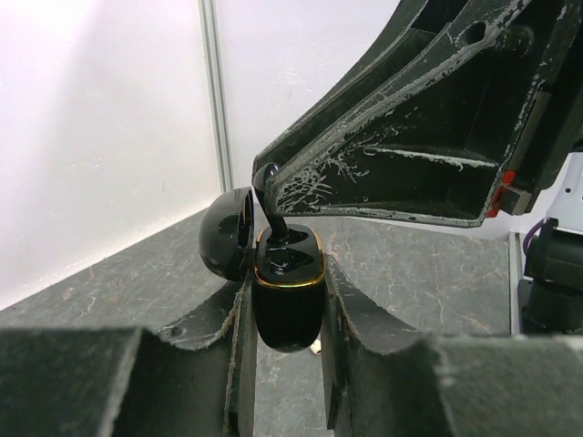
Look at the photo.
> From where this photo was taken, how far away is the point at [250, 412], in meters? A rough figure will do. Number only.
0.10
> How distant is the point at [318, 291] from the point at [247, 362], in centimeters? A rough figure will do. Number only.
4
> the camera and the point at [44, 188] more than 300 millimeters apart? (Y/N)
Y
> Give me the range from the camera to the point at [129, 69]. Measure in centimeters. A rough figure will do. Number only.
73
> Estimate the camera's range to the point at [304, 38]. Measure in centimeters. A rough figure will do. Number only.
79
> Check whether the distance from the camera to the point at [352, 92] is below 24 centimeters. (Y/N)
Y
